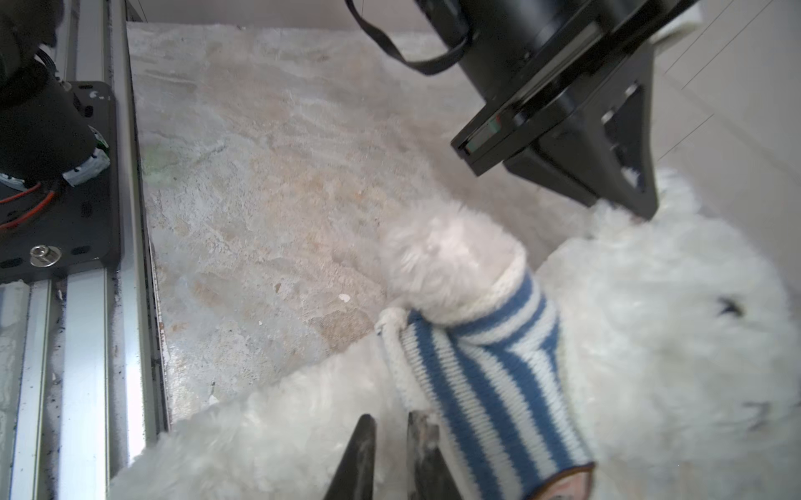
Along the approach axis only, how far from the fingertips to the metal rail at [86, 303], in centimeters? 10.5 centimetres.
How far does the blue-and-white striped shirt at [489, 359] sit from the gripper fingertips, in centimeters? 4.4 centimetres.
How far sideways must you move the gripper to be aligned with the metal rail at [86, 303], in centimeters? Left by 20.4 centimetres.
